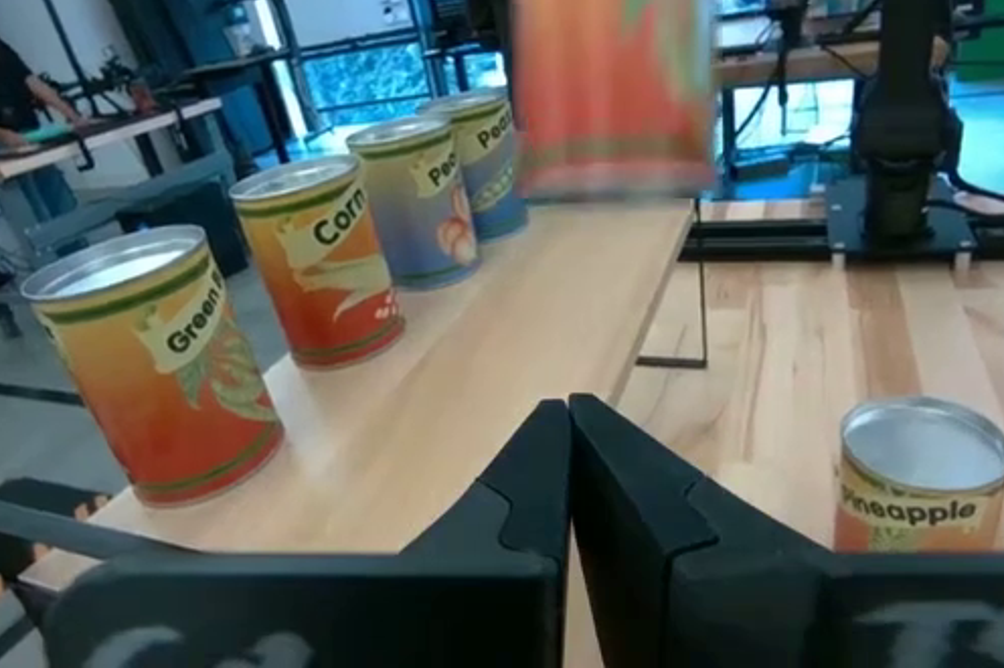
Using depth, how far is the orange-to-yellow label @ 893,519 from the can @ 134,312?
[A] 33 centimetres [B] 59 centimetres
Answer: A
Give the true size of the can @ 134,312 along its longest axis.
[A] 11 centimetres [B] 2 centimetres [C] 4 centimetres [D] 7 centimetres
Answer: A
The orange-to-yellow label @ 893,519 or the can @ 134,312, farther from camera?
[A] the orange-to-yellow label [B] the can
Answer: A
